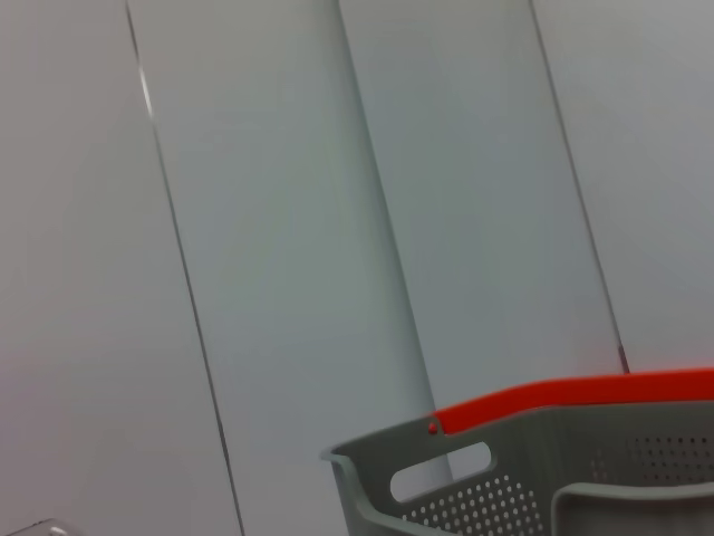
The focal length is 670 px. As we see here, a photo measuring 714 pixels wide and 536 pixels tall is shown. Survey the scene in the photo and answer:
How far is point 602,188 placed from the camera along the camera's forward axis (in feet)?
1.916

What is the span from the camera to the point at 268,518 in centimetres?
86.5

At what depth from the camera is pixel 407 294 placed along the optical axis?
3.232 ft

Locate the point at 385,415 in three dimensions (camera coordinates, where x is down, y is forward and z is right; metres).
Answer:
(0.204, 0.946, 0.030)

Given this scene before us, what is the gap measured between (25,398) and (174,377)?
165 mm

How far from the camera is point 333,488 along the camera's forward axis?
902 millimetres

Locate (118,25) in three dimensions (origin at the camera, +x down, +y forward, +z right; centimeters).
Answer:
(-31.7, 88.2, -31.7)

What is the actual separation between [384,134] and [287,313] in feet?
0.892

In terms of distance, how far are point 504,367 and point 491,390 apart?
0.145ft

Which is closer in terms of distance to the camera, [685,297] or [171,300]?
[685,297]

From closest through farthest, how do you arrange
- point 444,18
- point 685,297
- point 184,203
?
1. point 685,297
2. point 444,18
3. point 184,203

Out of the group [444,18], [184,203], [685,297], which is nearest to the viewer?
[685,297]

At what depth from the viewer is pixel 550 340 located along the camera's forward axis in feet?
2.192

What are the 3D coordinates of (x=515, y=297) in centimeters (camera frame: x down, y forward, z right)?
(2.8, 70.7, 15.9)

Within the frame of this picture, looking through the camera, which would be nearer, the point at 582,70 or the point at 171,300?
the point at 582,70

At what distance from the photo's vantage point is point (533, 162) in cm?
65.4

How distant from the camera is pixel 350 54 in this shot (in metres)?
0.939

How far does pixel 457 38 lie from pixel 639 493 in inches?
22.58

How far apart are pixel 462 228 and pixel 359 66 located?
30.0 centimetres

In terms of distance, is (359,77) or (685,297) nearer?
(685,297)

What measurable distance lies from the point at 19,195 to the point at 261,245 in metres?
0.293

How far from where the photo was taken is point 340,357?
0.933 m

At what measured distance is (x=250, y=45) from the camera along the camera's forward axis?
3.102ft
